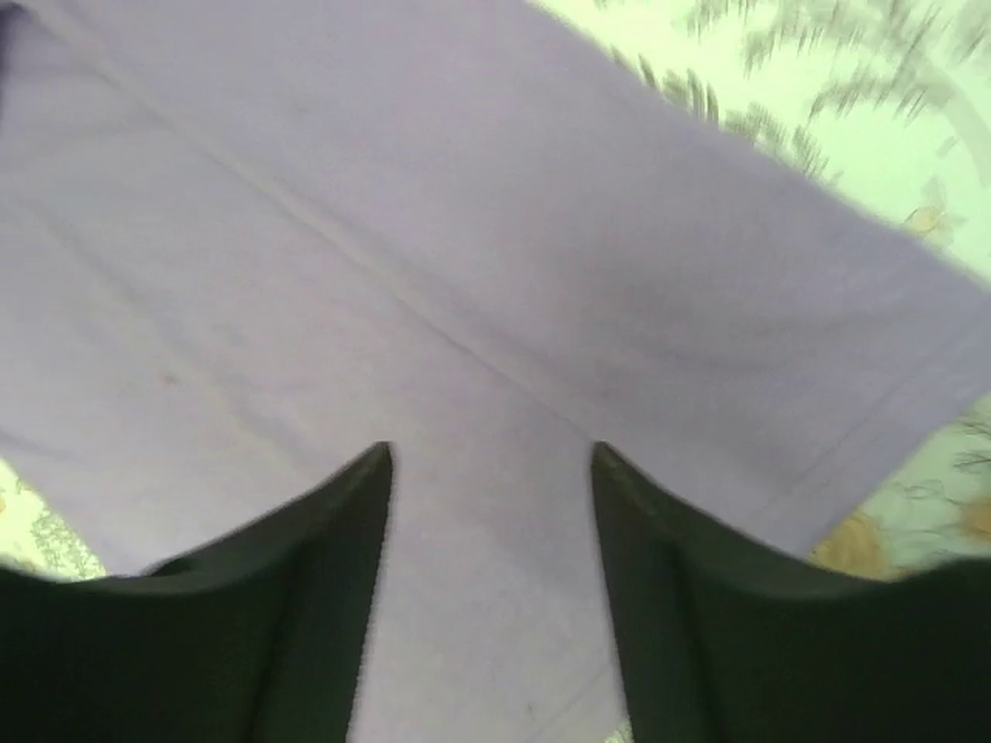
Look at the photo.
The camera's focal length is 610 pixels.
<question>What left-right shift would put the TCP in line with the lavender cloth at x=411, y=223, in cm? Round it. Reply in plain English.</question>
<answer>I need to move sideways to line up with the lavender cloth at x=411, y=223, and the move is 4cm left.</answer>
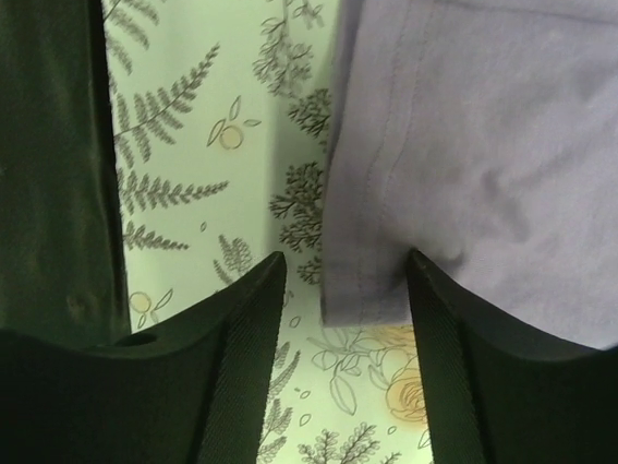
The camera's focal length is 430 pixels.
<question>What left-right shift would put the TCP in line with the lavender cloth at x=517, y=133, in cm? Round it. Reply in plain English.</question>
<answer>I need to move sideways to line up with the lavender cloth at x=517, y=133, and the move is 6cm right.</answer>
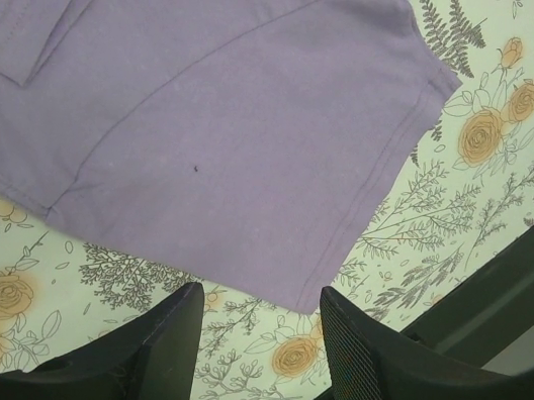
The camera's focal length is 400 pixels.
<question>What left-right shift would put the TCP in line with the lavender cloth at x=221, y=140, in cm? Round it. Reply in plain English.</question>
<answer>I need to move sideways to line up with the lavender cloth at x=221, y=140, and the move is 2cm left.</answer>
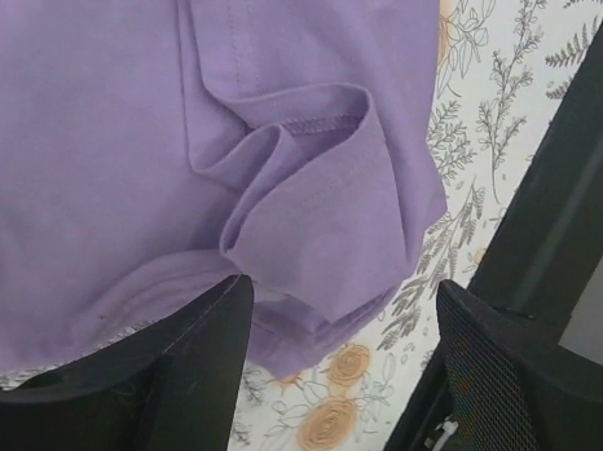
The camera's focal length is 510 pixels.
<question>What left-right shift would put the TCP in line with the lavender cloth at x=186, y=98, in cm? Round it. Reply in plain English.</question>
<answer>I need to move sideways to line up with the lavender cloth at x=186, y=98, and the move is 6cm left.</answer>
